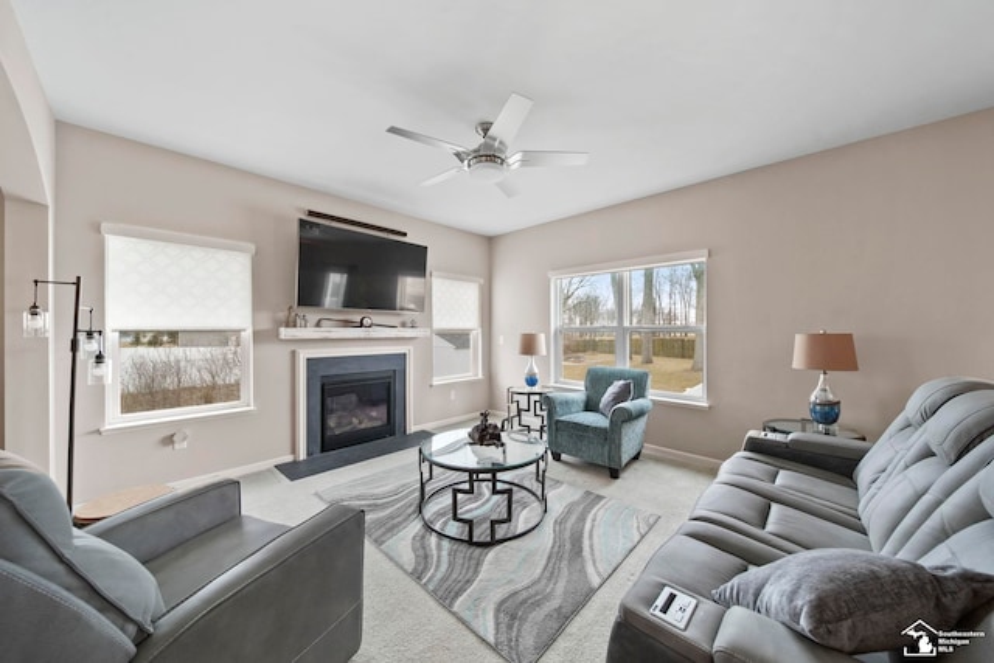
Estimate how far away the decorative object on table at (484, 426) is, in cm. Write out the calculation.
Edge pixels: (486, 410), (486, 445)
Physical span ≈ 25.3 cm
Span in pixels = 445 − 410 = 35 px
Focal length ≈ 380 px
Depth = focal length × physical span ÷ span in pixels = 380 × 25.3 ÷ 35 = 274.7 cm
